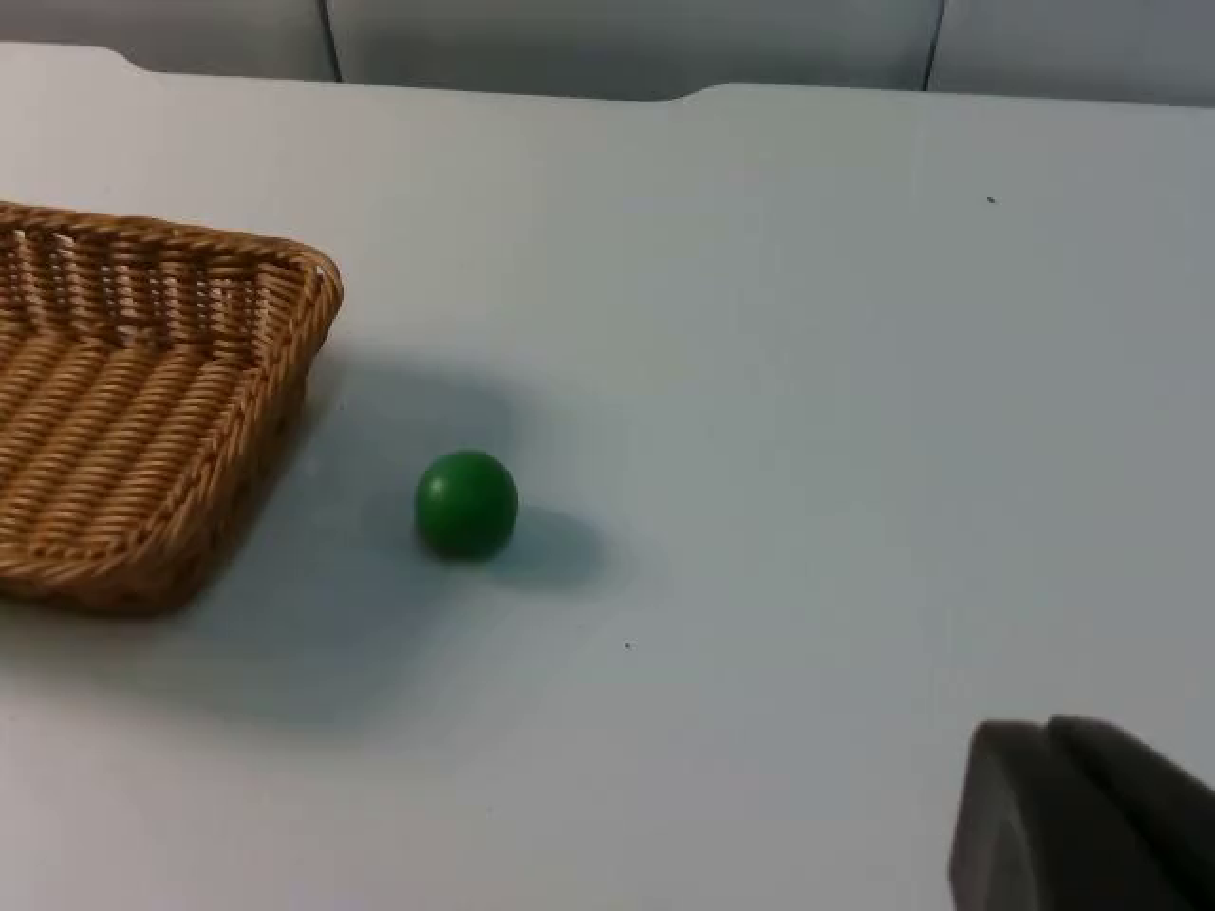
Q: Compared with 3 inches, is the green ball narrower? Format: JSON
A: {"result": true}
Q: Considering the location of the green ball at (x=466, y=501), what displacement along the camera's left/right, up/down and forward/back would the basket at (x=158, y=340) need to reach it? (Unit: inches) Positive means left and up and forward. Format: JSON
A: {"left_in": -6.4, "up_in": -3.1, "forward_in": -4.0}
